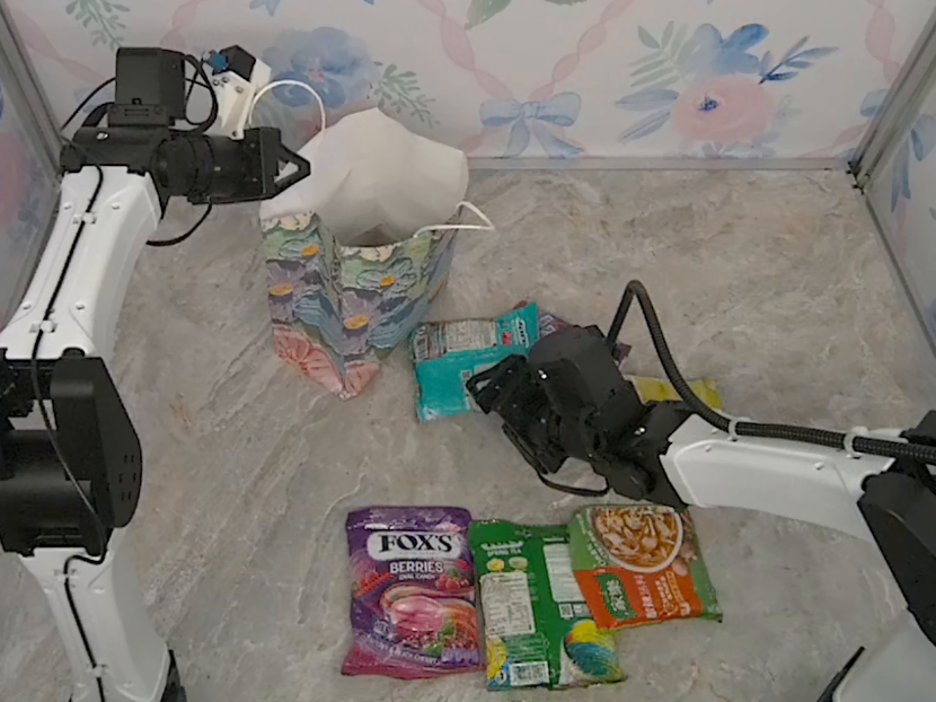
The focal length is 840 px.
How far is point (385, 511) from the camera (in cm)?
88.7
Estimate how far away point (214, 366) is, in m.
1.017
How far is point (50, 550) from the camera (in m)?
0.545
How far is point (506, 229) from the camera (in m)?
1.164
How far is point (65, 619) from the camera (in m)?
0.576
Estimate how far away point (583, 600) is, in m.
0.820
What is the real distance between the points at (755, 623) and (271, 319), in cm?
58.9
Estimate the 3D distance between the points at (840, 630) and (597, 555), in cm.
24.6
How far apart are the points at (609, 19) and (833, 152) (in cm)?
44.2
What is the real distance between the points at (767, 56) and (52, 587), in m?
1.039
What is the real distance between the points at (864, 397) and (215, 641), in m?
0.775
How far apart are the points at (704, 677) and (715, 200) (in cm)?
63.3
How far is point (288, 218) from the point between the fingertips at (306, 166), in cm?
8.4
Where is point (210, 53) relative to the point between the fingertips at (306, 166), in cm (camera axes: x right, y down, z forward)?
-7.9, -9.7, -9.1
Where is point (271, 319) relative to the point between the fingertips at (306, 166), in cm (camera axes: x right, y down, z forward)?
-4.8, 16.7, 6.7
